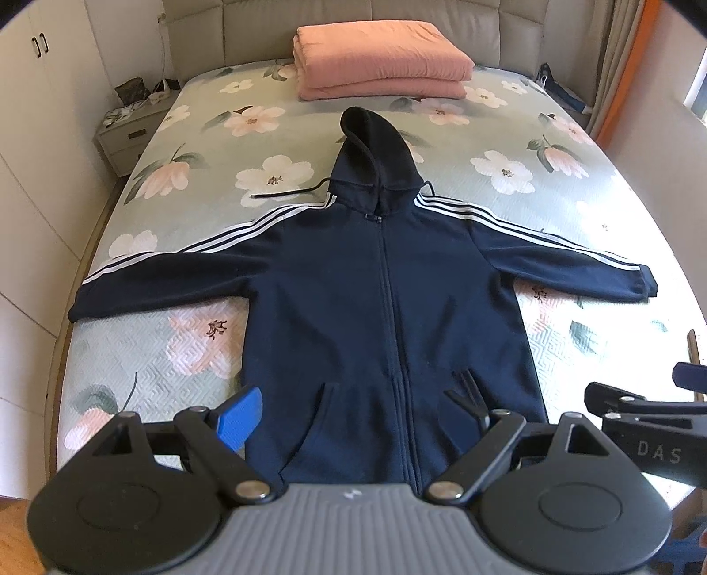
Calculate the distance from pixel [281, 207] to the bed at [553, 177]. Tell me briefly.
Answer:
Somewhere around 31.1 inches.
At which pixel can you see the navy zip hoodie, and how far away, in inches?
Answer:
[385, 301], 22.4 inches
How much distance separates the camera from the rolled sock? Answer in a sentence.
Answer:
This photo doesn't show any rolled sock.
Is the folded pink blanket less than 60 inches away from where the picture was taken? (Y/N)
Answer:
Y
